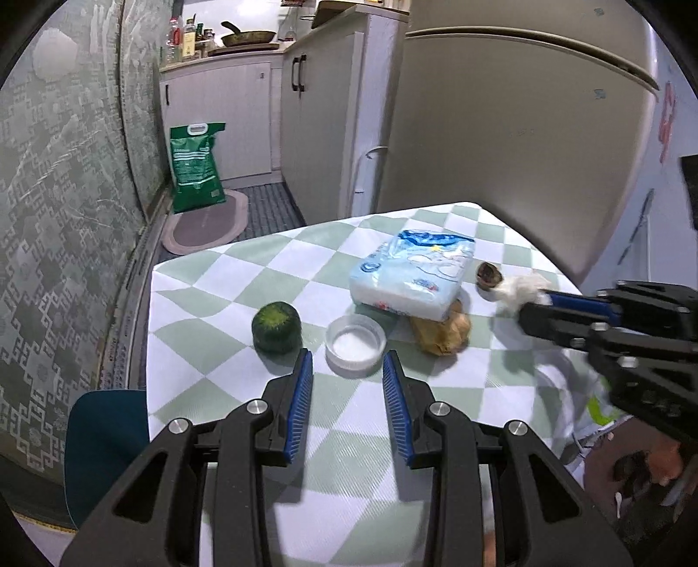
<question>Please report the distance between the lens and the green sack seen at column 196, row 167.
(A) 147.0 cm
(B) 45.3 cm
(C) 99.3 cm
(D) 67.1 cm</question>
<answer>(C)</answer>
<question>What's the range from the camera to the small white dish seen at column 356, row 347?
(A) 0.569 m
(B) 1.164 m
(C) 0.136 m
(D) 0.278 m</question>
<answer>(C)</answer>
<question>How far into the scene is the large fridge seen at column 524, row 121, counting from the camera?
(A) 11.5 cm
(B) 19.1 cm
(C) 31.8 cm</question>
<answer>(B)</answer>
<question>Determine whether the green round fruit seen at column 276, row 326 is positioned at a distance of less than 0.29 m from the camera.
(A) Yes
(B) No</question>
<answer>(A)</answer>
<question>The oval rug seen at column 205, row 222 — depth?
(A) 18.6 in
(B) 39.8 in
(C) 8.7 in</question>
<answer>(B)</answer>
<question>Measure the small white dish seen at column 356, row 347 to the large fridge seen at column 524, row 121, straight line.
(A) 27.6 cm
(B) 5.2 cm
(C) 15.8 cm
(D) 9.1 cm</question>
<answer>(A)</answer>
